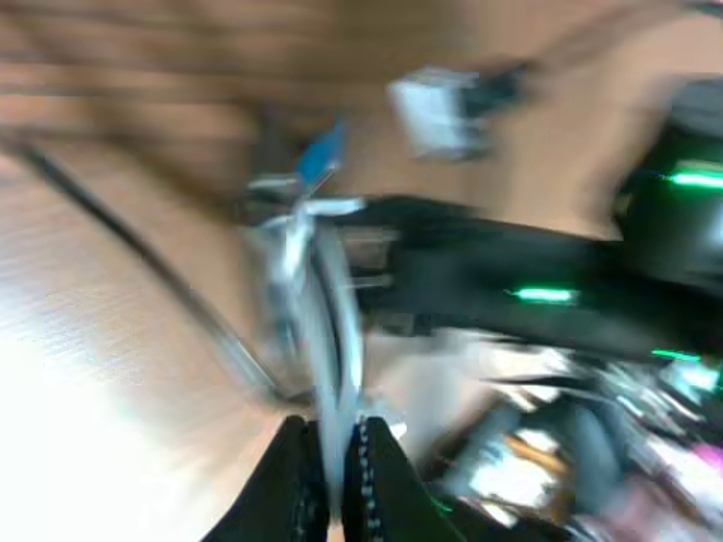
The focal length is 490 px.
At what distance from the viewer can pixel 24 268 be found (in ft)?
0.67

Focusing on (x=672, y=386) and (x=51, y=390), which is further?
(x=51, y=390)

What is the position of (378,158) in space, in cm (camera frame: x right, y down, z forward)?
(1.4, -9.5, 41.6)

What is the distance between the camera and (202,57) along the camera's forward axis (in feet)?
0.85

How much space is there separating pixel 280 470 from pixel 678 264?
158 mm

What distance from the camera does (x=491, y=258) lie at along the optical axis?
20.7 cm

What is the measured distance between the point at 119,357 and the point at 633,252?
0.789 feet

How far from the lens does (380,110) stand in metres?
0.41

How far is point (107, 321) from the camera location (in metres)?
0.24

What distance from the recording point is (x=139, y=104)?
23.4 cm

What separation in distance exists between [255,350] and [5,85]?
20.7 cm

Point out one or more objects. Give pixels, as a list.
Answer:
- white cable (345,321)

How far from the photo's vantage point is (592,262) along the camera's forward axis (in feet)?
0.65

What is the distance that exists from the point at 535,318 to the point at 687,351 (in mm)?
53

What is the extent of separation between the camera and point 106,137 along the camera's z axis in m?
0.22

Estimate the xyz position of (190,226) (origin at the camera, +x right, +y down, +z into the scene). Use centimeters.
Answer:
(-9.7, -2.5, 27.2)

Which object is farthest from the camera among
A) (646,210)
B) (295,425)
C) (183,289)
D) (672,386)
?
(183,289)

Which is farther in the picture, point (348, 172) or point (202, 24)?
point (348, 172)
